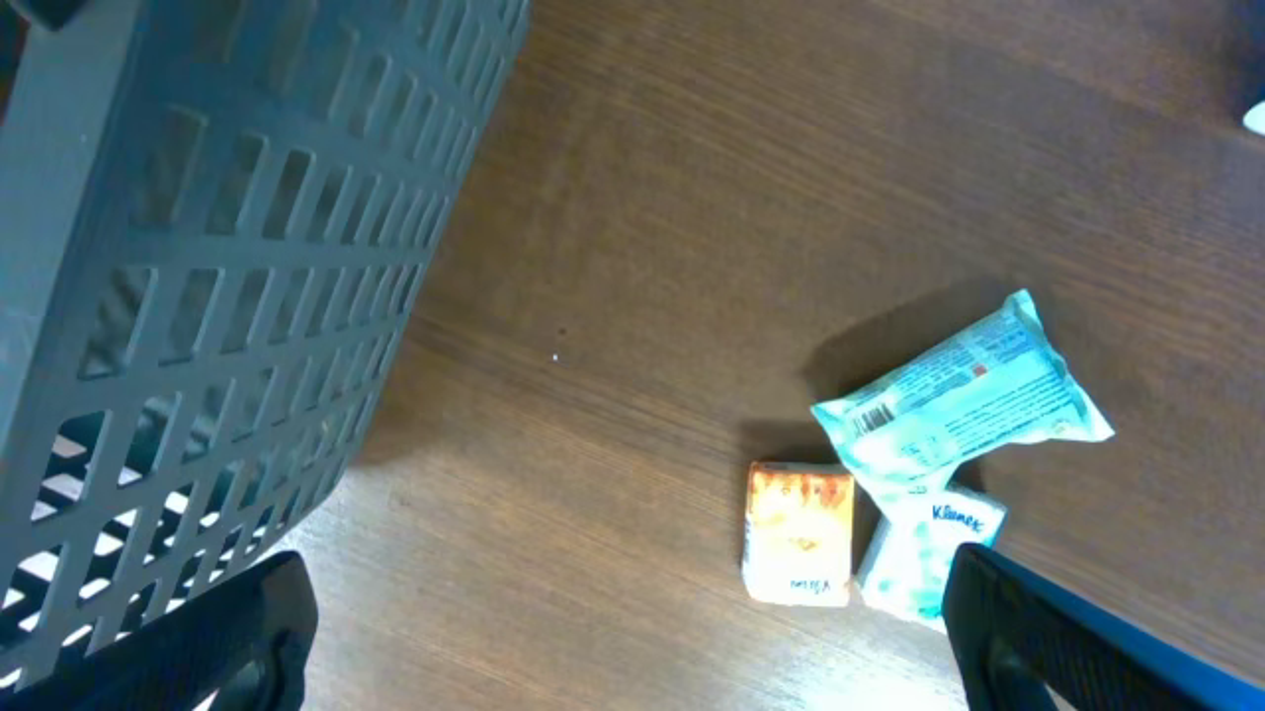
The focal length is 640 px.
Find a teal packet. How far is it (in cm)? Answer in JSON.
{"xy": [985, 394], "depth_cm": 32.0}
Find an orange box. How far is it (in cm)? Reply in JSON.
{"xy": [797, 552], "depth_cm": 34.7}
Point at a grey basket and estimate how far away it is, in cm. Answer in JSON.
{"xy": [240, 137], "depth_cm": 16.1}
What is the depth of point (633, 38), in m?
0.355
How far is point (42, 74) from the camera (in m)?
0.111
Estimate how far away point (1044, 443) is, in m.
0.353
